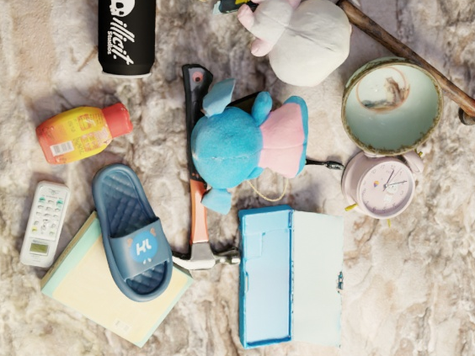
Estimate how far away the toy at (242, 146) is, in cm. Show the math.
Edges: (227, 78), (227, 213)
Physical size ≈ 20.2 cm
Size in the image = 213 - 78 = 135 px
Focal length ≈ 770 px
Distance from the camera = focal length · physical size / size in the image = 770 · 20.2 / 135 = 115.2 cm
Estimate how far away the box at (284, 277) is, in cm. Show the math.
Edges: (286, 205), (286, 341)
Physical size ≈ 22.8 cm
Size in the image = 341 - 205 = 136 px
Distance from the camera = focal length · physical size / size in the image = 770 · 22.8 / 136 = 129.1 cm
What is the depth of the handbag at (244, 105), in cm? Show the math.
Edges: (234, 99), (275, 202)
Physical size ≈ 17.5 cm
Size in the image = √((275 - 234)² + (202 - 99)²) = 111 px
Distance from the camera = focal length · physical size / size in the image = 770 · 17.5 / 111 = 121.4 cm
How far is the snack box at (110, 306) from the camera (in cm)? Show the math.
Edges: (64, 249), (167, 315)
Physical size ≈ 19.1 cm
Size in the image = √((167 - 64)² + (315 - 249)²) = 122 px
Distance from the camera = focal length · physical size / size in the image = 770 · 19.1 / 122 = 120.5 cm
